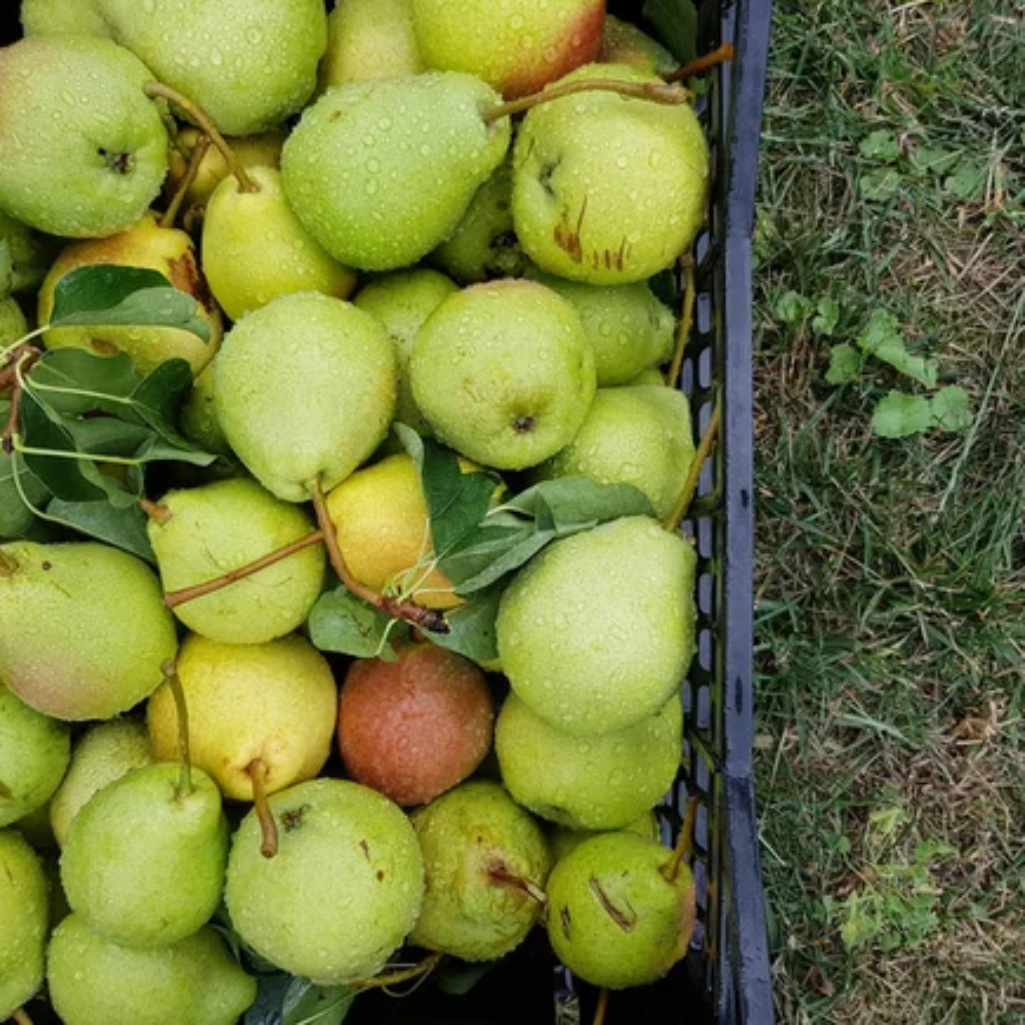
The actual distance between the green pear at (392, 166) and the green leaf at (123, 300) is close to 10.1 centimetres.
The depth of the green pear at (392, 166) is 65.6 centimetres.
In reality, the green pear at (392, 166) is 6.4 centimetres wide.
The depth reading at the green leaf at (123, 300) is 63.3 centimetres.
